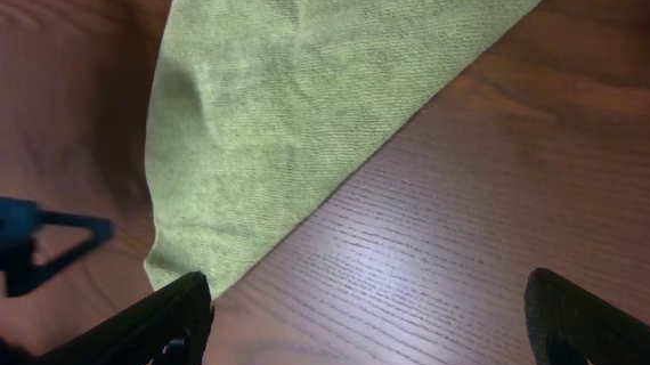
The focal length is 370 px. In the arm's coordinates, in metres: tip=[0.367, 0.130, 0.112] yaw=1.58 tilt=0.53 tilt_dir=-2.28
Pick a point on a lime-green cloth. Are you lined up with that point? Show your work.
Lime-green cloth: pixel (315, 46)
Spot straight below the gripper: (451, 209)
Error right in the image ≈ -0.087 m
Error up in the image ≈ 0.096 m
Image right, in the arm's axes = (cos(yaw), sin(yaw)) = (cos(1.58), sin(1.58)) = (-0.009, 1.000)
Image up, in the arm's axes = (-sin(yaw), cos(yaw)) = (-1.000, -0.009)
Move = error right × image right + error up × image up = -0.087 × (-0.009, 1.000) + 0.096 × (-1.000, -0.009) = (-0.095, -0.088) m
Goal = tip + move = (0.367, 0.130) + (-0.095, -0.088) = (0.272, 0.042) m
Distance to move = √((-0.095)² + (-0.088)²) = 0.129 m
Lined up (within 0.02 m)? 0.129 ≥ 0.02, so no
